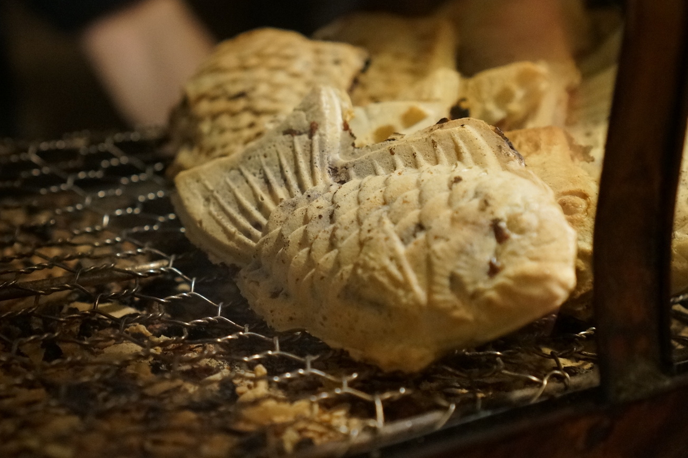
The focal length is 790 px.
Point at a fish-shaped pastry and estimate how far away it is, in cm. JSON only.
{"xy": [383, 232], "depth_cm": 24.0}
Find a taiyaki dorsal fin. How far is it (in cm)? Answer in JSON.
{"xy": [433, 150], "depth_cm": 26.8}
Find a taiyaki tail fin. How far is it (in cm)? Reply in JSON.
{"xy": [260, 177], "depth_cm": 30.7}
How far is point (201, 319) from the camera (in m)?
0.285
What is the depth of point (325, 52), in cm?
39.1
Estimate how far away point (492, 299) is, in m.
0.225
